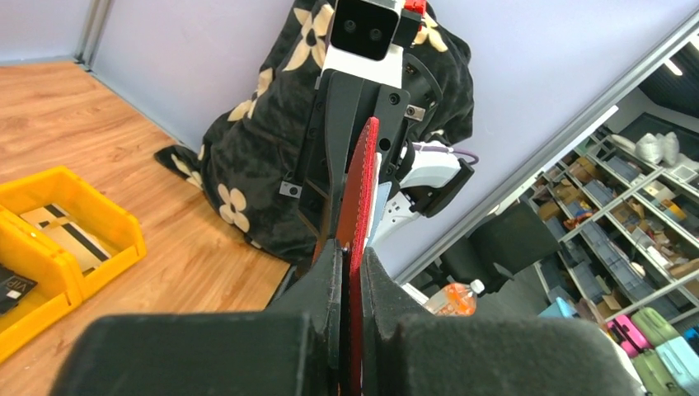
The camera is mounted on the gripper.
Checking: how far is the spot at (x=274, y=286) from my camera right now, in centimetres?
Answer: 75.0cm
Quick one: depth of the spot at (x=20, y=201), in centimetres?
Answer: 50.5cm
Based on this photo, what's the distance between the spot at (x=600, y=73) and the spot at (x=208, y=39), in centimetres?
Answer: 87.6cm
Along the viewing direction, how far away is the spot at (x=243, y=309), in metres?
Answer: 0.664m
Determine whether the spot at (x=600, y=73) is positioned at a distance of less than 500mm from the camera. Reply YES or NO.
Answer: NO
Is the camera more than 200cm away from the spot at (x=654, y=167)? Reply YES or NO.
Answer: YES
